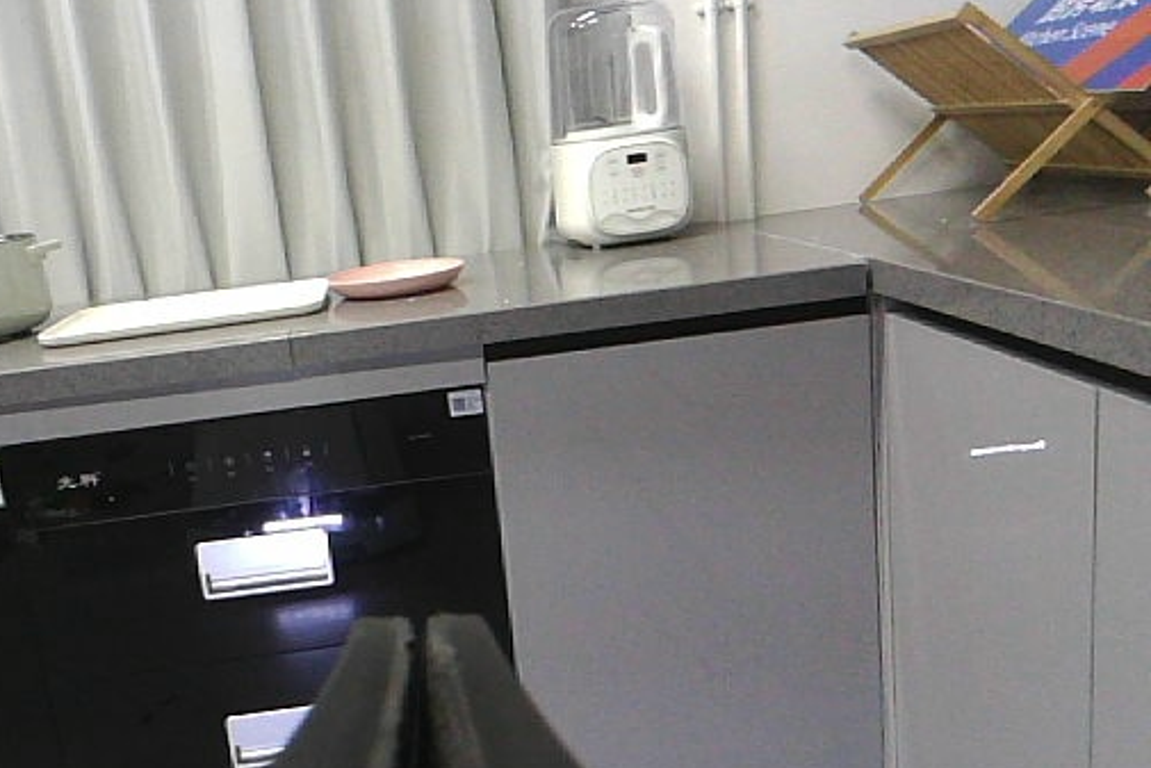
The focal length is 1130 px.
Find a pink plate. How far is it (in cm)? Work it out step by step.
Pixel: (400, 276)
Endpoints: (332, 288), (460, 268)
Span in the image = √((460 - 332)² + (288 - 268)²) = 130 px
Physical span ≈ 17.8 cm
Distance = focal length × physical span / span in the image = 1130 × 17.8 / 130 = 154.7 cm
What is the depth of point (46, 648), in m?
1.43
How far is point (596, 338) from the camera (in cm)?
135.0
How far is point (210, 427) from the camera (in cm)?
136.8
